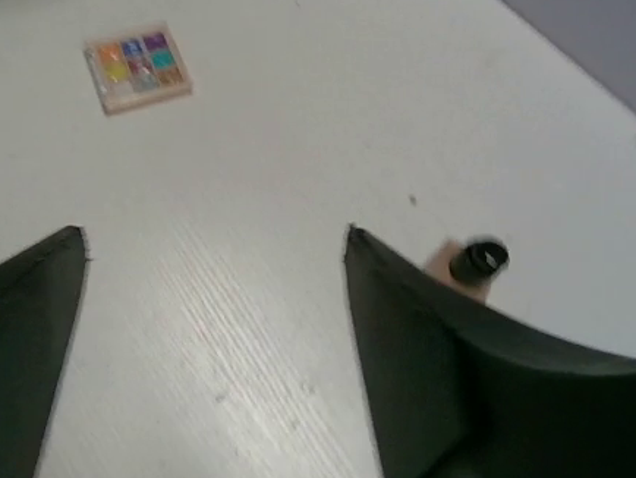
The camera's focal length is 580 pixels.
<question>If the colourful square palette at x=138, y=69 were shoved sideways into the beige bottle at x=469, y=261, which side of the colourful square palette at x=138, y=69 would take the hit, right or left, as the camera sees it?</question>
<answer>right</answer>
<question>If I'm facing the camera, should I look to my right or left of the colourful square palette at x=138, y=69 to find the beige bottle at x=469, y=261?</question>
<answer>left</answer>
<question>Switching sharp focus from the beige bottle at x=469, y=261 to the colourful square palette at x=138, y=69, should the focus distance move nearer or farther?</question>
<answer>farther</answer>
